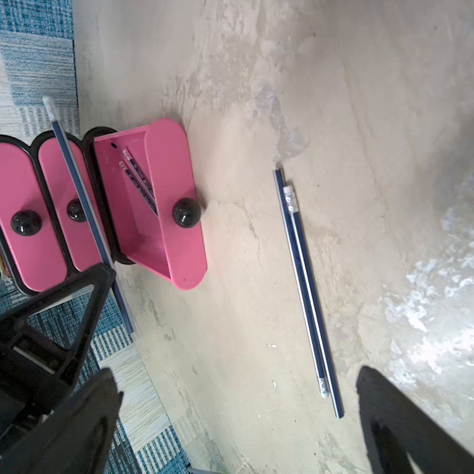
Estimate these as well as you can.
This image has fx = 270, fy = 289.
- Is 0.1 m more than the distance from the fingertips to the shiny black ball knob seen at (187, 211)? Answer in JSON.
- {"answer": false}
